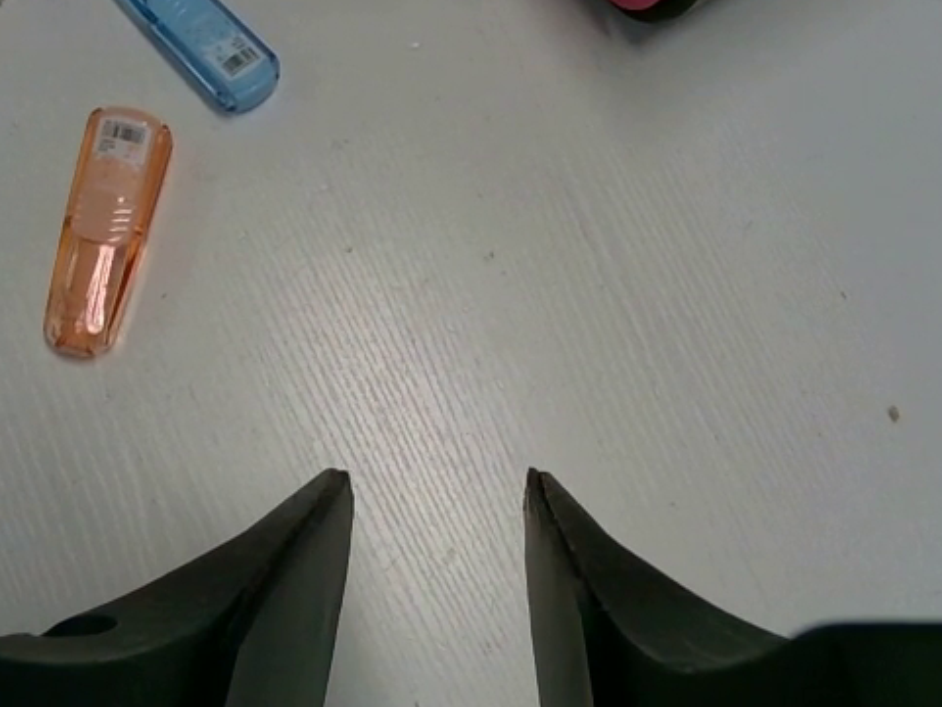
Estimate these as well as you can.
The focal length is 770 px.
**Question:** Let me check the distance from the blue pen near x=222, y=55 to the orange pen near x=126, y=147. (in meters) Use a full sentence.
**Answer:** The orange pen near x=126, y=147 lies at a distance from the blue pen near x=222, y=55 of about 0.048 m.

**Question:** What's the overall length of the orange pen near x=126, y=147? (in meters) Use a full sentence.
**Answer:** Judging from the image, the orange pen near x=126, y=147 is about 0.086 m long.

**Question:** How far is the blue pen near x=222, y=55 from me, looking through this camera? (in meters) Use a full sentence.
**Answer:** The blue pen near x=222, y=55 has a depth from the camera of 0.268 m.

